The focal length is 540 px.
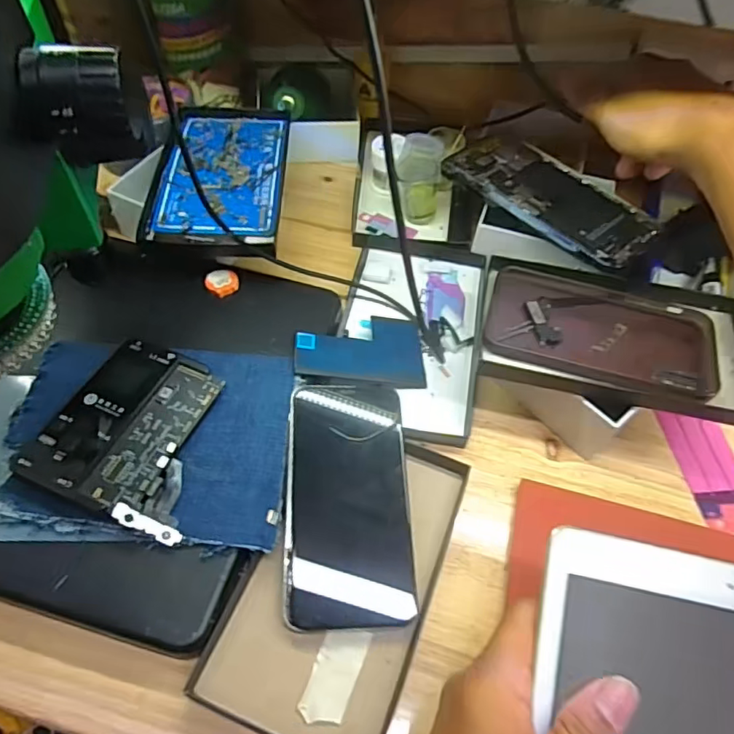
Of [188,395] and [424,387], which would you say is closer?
[188,395]

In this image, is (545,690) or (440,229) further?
(440,229)

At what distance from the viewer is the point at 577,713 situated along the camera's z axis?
0.721ft

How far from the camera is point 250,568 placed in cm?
29.9

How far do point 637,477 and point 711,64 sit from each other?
34.9 centimetres

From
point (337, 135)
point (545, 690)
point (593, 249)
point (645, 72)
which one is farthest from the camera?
point (337, 135)

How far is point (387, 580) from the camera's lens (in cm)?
29.8

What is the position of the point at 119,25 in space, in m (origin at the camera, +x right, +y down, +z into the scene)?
(-0.230, -0.317, 0.498)

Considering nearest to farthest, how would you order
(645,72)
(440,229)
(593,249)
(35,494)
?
(35,494), (645,72), (593,249), (440,229)

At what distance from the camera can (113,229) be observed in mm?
454

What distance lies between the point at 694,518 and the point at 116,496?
1.147 feet

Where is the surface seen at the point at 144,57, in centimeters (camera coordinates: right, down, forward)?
(-21.9, -30.5, 53.0)

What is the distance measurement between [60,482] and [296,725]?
179 mm

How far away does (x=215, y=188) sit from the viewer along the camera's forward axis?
410mm

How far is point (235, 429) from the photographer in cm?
33.2

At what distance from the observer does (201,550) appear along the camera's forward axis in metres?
0.292

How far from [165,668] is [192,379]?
0.530ft

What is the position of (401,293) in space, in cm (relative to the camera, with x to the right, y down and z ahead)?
(2.8, -5.9, 43.6)

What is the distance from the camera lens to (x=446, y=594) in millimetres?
309

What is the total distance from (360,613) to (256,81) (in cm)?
49.6

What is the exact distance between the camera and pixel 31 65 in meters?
0.173

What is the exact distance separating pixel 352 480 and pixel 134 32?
0.479m

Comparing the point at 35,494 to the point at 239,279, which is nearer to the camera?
the point at 35,494
